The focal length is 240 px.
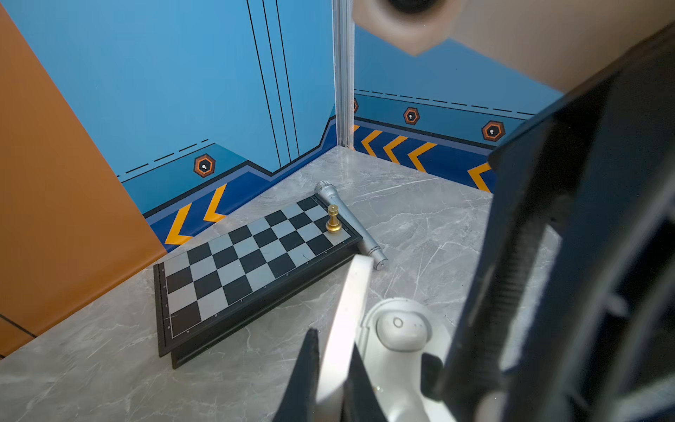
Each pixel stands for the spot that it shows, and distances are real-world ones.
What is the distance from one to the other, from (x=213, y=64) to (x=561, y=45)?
20.20 inches

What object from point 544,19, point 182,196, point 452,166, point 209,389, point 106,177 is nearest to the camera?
point 544,19

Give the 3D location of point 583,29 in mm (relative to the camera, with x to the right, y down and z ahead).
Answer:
(72, -47, 67)

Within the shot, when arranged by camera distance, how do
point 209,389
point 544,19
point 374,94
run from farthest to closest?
point 374,94
point 209,389
point 544,19

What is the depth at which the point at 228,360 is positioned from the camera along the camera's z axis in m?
0.313

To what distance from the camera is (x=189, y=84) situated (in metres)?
0.425

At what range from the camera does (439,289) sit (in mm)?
371

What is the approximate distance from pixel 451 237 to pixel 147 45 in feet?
1.949

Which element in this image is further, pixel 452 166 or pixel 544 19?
pixel 452 166

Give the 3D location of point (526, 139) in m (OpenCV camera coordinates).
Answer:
(0.062, -0.019, 0.074)

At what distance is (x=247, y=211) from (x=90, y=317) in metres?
0.299

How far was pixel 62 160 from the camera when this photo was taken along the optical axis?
33.3 cm

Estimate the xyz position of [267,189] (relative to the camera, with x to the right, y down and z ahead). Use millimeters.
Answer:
(-170, -44, 647)

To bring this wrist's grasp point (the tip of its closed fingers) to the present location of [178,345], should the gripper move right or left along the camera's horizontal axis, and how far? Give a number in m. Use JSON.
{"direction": "left", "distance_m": 0.187}

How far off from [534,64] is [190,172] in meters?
0.528

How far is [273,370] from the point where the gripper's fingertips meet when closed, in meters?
0.262

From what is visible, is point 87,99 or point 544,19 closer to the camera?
point 544,19

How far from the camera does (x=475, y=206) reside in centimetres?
51.0

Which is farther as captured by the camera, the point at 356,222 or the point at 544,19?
the point at 356,222

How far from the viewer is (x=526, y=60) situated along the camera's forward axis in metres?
0.079

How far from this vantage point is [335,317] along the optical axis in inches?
3.07

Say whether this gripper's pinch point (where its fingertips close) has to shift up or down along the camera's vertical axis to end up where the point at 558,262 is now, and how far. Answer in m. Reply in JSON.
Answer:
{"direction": "up", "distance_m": 0.041}

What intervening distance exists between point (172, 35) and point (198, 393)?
0.491 metres

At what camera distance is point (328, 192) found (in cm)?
50.8

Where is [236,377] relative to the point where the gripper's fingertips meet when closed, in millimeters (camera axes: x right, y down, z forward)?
(-116, 151, 204)

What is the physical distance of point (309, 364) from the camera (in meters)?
0.074

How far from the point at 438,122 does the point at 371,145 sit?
0.734ft
